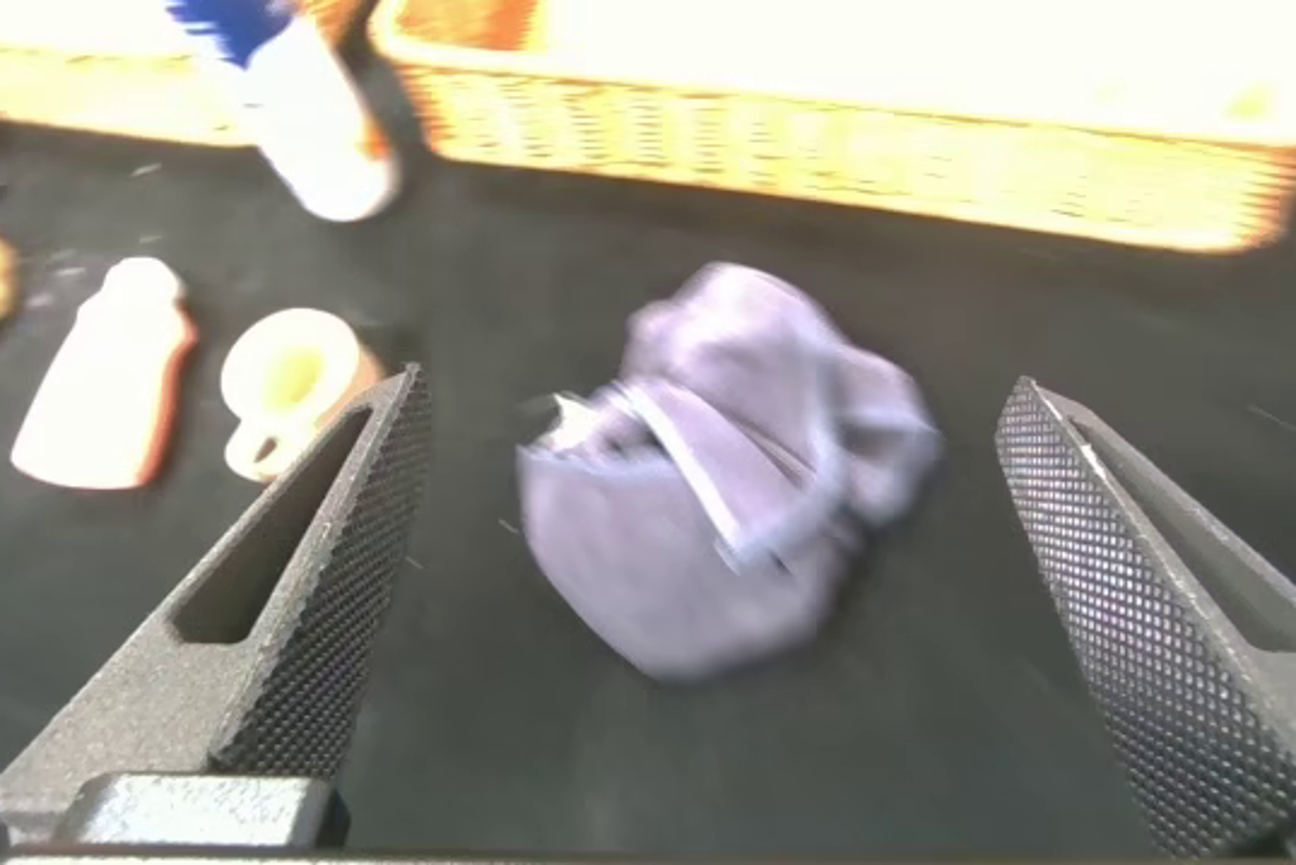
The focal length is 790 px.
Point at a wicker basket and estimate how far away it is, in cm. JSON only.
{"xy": [1012, 155], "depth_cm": 30.7}
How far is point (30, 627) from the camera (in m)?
0.342
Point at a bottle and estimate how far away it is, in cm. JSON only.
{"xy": [273, 68], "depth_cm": 32.6}
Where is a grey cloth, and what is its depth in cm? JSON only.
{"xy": [714, 478], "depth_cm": 25.6}
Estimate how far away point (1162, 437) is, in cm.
29.4
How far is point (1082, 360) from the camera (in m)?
0.312
